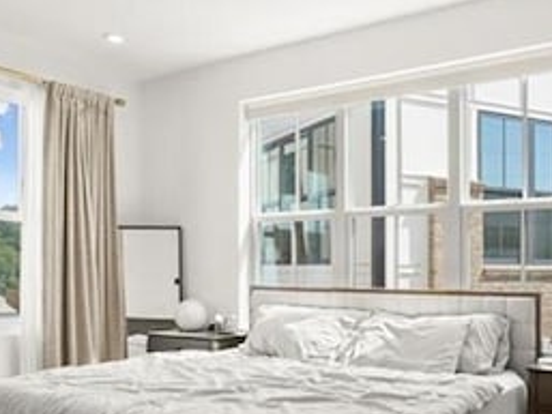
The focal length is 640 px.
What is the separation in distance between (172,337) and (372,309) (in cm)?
146

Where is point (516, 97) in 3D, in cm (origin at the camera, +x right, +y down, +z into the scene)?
(140, -62, 374)

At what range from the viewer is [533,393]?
9.65 feet

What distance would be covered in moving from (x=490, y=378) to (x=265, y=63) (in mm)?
2762

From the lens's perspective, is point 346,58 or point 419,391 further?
point 346,58

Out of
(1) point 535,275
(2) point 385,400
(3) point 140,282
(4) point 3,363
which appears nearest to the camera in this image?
(2) point 385,400

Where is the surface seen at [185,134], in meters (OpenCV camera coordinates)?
(-0.70, -0.55, 5.11)

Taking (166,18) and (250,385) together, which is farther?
(166,18)

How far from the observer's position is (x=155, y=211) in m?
5.25

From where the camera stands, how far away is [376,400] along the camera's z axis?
2424 mm

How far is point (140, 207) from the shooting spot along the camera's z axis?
5.32 metres

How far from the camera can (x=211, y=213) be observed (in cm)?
492

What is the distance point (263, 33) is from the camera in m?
4.36

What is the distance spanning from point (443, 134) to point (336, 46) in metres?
0.95

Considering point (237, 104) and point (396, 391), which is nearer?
point (396, 391)

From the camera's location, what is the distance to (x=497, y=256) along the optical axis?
3.73 m

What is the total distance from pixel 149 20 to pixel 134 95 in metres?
1.28

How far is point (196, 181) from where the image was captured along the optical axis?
5.02 m

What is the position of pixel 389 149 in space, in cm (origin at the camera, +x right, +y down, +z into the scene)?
(75, -37, 423)

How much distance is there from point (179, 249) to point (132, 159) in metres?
0.87

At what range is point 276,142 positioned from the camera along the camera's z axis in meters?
4.80

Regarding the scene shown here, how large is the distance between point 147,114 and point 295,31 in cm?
165

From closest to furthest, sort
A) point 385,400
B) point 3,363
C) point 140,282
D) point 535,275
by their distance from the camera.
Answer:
1. point 385,400
2. point 535,275
3. point 3,363
4. point 140,282
